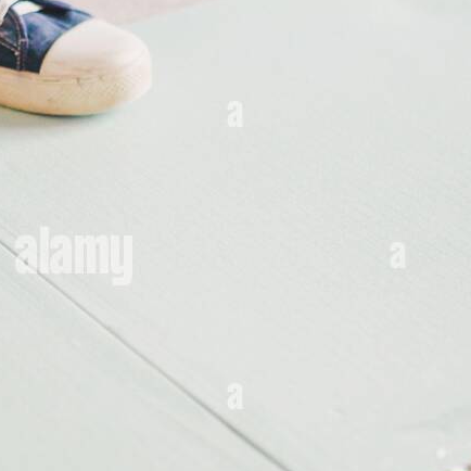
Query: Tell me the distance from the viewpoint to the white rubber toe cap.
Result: About 1.5 metres
